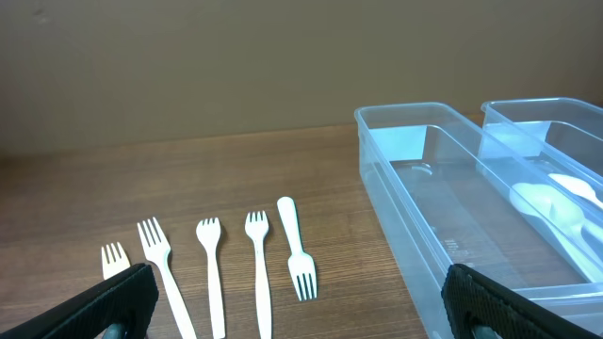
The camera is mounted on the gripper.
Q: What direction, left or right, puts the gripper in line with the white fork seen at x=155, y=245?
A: left
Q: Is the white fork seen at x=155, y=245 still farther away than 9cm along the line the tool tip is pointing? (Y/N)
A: Y
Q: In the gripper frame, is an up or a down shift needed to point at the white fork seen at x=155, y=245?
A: down
